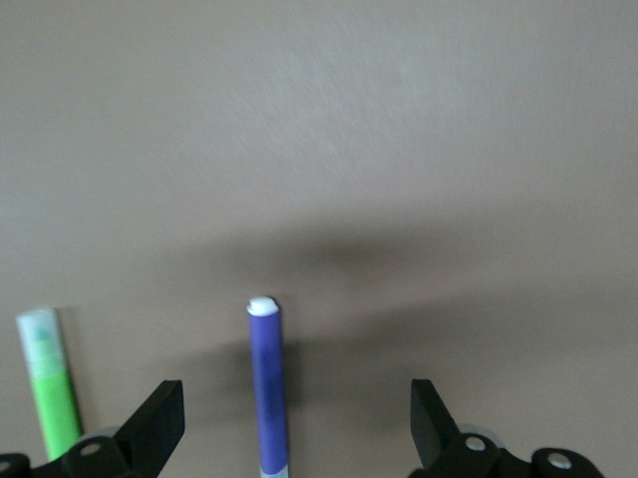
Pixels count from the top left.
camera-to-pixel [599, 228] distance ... 18.7 centimetres
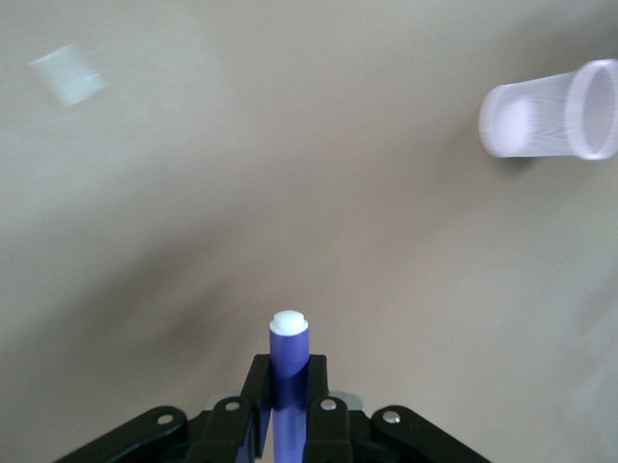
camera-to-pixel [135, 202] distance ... 26.4 centimetres
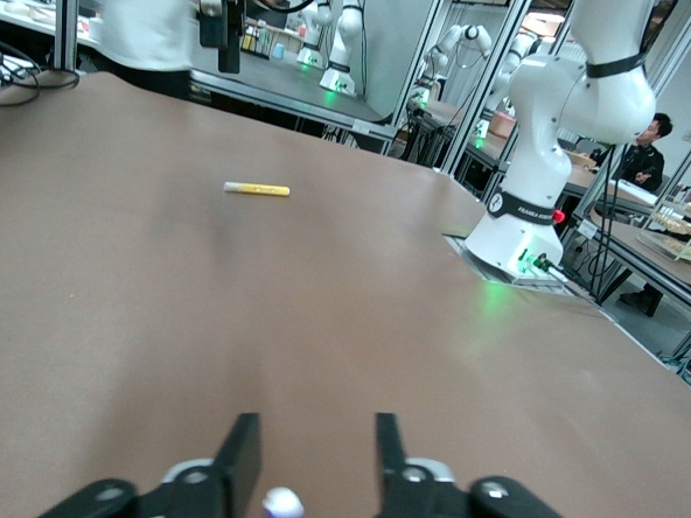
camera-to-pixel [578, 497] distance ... 43.5 centimetres
